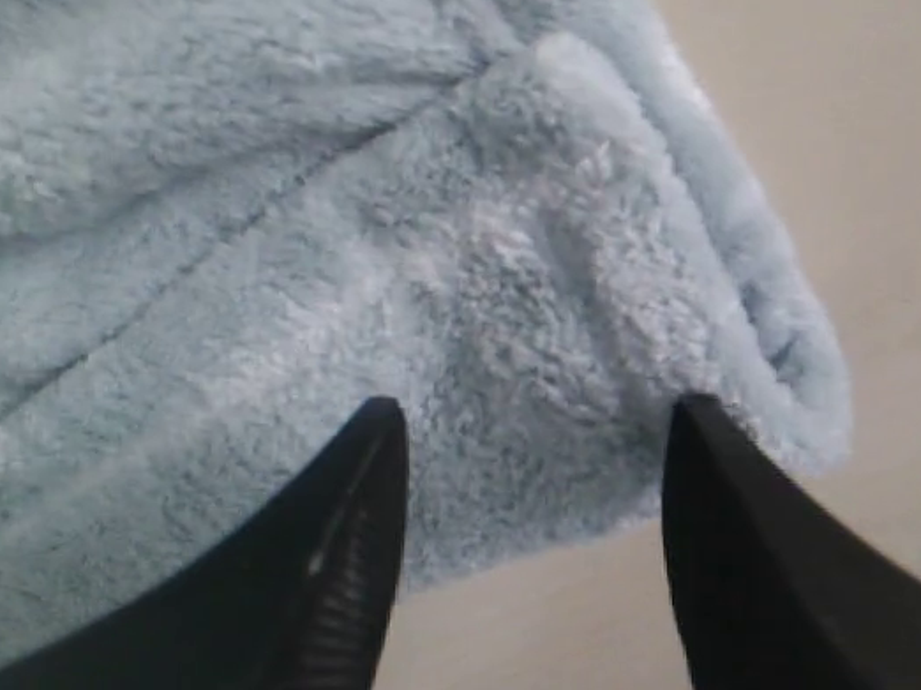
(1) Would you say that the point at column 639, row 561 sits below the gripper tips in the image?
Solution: Yes.
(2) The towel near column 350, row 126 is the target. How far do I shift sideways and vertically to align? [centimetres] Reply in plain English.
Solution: In its own frame, the gripper should go toward the towel by 2.6 centimetres left and 4.3 centimetres up.
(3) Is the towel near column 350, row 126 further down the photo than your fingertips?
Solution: No.
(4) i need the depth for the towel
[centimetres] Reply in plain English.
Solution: The towel sits 12.0 centimetres from the camera.
